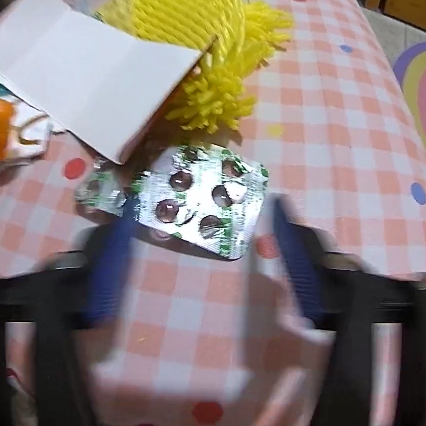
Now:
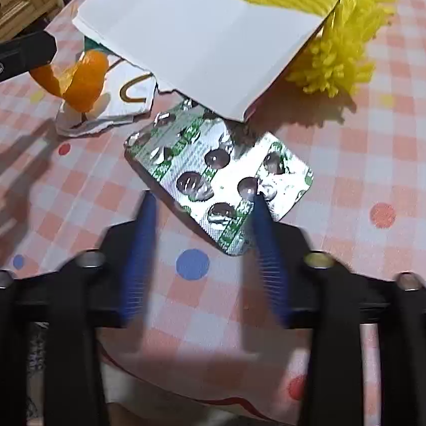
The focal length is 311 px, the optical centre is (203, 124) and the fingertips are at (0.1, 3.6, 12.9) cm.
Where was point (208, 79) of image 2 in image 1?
[95, 120]
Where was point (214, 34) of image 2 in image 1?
[104, 72]
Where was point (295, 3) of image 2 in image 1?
[181, 37]
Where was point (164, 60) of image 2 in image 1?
[58, 101]
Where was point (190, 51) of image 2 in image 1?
[81, 90]
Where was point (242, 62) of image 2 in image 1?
[126, 102]
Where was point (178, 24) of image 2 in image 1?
[72, 63]
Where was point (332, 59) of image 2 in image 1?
[209, 96]
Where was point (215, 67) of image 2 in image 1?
[101, 107]
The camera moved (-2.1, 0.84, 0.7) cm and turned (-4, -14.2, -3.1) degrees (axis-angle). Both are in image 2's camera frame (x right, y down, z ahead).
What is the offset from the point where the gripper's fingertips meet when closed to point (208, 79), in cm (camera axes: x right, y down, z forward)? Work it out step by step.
In image 1: (95, 120)
Lens distortion: too large to triangulate
Depth ~ 18.2 cm
Right of the camera = (x - centre x) * depth / focal length = (208 - 203) * 18.2 / 311 = 0.3 cm
Down from the camera = (y - centre y) * depth / focal length = (79 - 124) * 18.2 / 311 = -2.6 cm
Offset = (right, down, depth) - fingertips = (0.3, -2.6, 18.2) - (0.1, 3.6, 12.9) = (0.2, -6.2, 5.3) cm
Between the fingers? no
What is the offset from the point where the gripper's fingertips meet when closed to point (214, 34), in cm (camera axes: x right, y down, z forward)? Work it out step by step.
In image 1: (104, 72)
Lens distortion: too large to triangulate
Depth ~ 20.1 cm
Right of the camera ~ 0.7 cm
Down from the camera ~ -6.0 cm
Offset = (right, down, depth) - fingertips = (0.7, -6.0, 20.1) - (0.1, 3.6, 12.9) = (0.6, -9.6, 7.2) cm
Between the fingers? no
